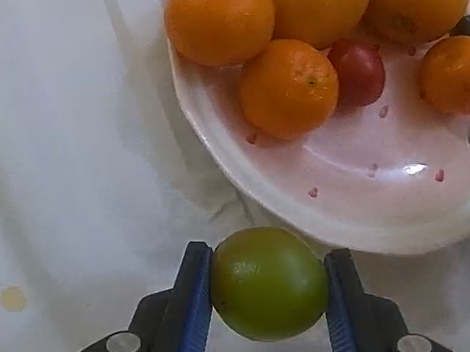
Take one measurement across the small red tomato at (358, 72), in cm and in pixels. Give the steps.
Physical size ≈ 3.3 cm
Opposite edges: (351, 39), (365, 105)
Size in the image = √((365 − 351)² + (105 − 39)²) = 67 px
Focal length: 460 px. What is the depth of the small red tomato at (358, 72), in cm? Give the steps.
Depth = focal length × physical size ÷ size in the image = 460 × 3.3 ÷ 67 = 22.7 cm
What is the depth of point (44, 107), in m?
0.17
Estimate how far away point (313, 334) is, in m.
0.18
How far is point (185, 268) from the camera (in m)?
0.11
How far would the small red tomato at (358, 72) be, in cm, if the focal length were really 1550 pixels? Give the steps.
Depth = focal length × physical size ÷ size in the image = 1550 × 3.3 ÷ 67 = 76.3 cm
